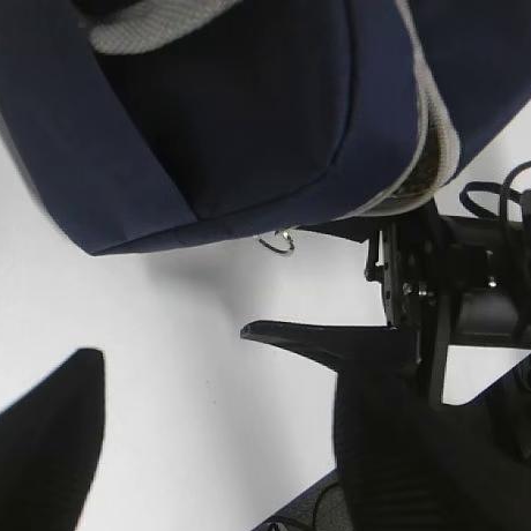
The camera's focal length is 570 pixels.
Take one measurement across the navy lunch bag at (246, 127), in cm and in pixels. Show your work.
Physical span: about 21.8 cm
Edge pixels: (4, 127), (502, 127)
Span in pixels = 502 - 4 = 498 px
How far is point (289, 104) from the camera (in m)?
0.161
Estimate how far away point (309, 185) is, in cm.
16.9
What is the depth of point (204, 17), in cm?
16.6
